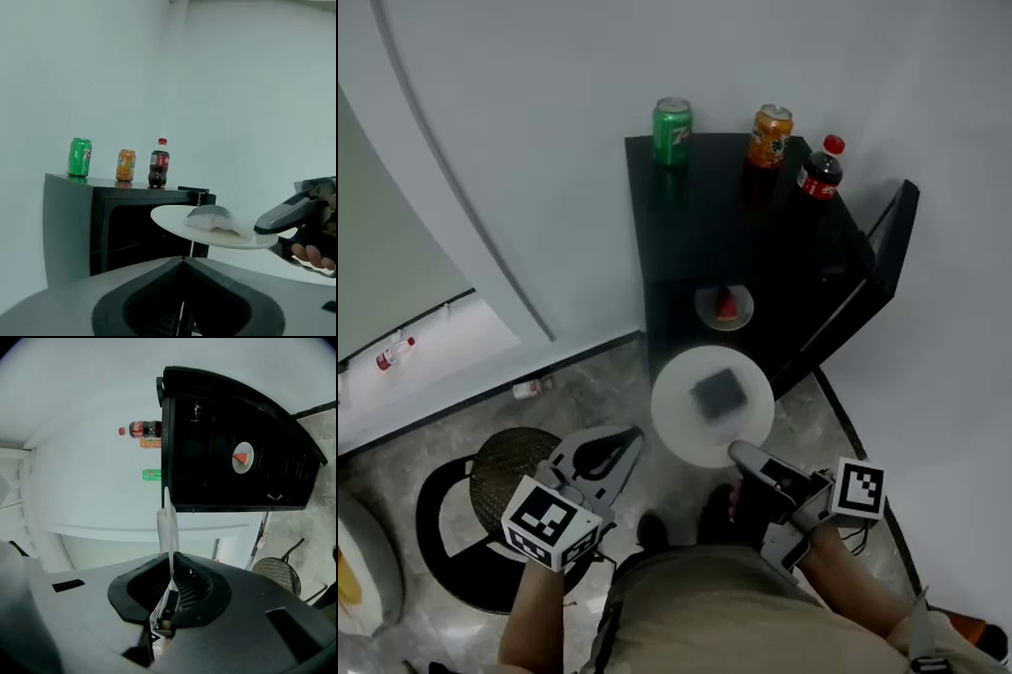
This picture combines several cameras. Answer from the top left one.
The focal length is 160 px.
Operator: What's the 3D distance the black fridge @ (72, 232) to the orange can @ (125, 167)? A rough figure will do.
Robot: 31 centimetres
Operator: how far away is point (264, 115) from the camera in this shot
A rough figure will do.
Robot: 79 centimetres
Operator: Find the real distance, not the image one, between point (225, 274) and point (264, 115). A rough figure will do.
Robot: 94 centimetres
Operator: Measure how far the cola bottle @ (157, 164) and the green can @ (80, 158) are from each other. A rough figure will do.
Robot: 23 centimetres
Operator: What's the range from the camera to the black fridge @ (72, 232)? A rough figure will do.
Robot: 27 centimetres
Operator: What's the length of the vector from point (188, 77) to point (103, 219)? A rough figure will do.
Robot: 103 centimetres
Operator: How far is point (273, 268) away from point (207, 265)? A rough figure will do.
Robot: 90 centimetres
